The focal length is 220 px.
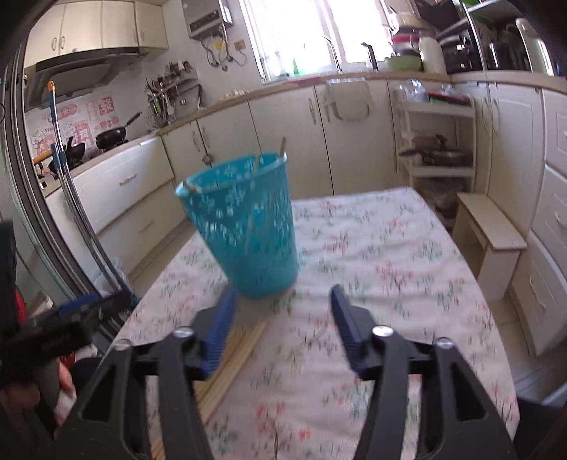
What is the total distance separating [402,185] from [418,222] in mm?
703

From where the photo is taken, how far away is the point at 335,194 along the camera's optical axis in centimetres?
120.3

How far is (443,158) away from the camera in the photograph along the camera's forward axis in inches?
26.65

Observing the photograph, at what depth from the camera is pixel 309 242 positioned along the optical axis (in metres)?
0.35

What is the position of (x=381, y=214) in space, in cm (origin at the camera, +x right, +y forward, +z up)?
(17.8, 36.8, 4.1)

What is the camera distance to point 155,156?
121.0cm

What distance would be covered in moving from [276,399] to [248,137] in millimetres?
1224

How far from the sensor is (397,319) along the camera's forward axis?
19.5 centimetres

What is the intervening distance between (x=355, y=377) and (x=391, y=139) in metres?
1.10

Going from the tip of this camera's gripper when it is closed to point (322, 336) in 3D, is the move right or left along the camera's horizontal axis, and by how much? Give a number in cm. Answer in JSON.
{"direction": "right", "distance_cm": 3.9}

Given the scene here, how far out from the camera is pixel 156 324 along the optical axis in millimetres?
257

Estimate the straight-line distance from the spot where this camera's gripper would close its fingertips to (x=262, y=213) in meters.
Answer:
0.10

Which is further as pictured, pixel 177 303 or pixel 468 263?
pixel 468 263

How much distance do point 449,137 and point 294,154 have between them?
85.4 cm

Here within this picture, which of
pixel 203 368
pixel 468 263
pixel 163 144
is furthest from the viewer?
pixel 163 144

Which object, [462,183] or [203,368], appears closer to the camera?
[203,368]

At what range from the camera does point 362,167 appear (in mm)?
1064

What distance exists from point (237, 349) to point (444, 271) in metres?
0.27

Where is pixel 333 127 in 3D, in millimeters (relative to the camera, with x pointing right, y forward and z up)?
(254, 983, 555)

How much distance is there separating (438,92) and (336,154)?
0.63 metres

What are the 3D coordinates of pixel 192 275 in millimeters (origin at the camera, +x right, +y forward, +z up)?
(-152, 341, -65)

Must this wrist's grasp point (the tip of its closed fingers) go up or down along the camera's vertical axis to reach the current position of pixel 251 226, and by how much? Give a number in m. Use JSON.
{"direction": "up", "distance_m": 0.046}

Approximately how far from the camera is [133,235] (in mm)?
1106

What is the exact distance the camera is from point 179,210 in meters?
1.52

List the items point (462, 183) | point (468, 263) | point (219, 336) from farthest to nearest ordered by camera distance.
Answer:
1. point (462, 183)
2. point (468, 263)
3. point (219, 336)

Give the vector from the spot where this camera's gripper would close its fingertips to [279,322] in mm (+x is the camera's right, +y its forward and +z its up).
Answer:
(-6, 105, -61)

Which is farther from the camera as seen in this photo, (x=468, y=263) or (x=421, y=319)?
(x=468, y=263)
